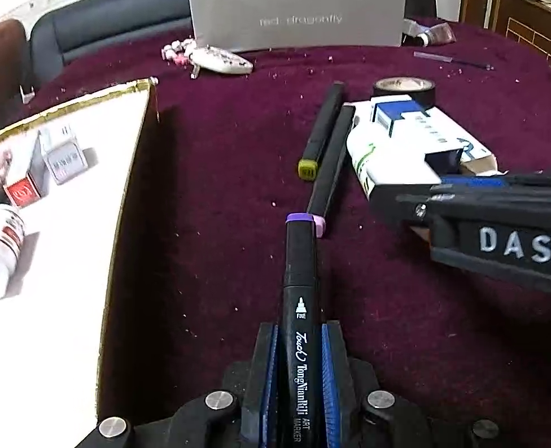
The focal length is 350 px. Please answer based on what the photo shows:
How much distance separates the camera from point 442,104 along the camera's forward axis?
0.313 m

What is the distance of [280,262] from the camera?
0.616 ft

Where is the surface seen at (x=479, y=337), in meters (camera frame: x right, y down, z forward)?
(0.101, 0.055, 0.144)

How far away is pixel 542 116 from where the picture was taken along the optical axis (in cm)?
30.4

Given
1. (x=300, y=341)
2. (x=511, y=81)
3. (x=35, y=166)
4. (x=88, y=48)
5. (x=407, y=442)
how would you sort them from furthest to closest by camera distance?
(x=88, y=48) > (x=511, y=81) > (x=35, y=166) > (x=300, y=341) > (x=407, y=442)

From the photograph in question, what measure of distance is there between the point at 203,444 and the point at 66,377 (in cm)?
13.0

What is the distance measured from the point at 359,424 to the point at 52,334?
175 millimetres

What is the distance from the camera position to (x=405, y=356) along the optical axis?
143mm

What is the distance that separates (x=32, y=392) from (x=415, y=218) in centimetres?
20.9

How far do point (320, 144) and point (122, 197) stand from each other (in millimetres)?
139

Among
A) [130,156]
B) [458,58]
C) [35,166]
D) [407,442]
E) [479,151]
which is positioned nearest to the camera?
[407,442]

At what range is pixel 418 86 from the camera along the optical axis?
0.945ft

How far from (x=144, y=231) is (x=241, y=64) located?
26.0 centimetres

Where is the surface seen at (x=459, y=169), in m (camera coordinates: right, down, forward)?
(0.129, -0.040, 0.219)

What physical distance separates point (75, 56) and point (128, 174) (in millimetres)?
1488

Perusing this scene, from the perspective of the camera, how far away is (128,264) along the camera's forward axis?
6.58 inches

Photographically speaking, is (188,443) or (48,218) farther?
(48,218)

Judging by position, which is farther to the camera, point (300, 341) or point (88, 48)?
point (88, 48)

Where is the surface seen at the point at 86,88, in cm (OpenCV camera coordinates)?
(-28.0, -20.1, 42.9)

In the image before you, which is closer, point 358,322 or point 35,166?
point 358,322

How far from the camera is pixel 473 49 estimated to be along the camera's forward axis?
45.4cm

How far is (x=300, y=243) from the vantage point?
0.139 metres

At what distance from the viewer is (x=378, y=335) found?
0.499 ft
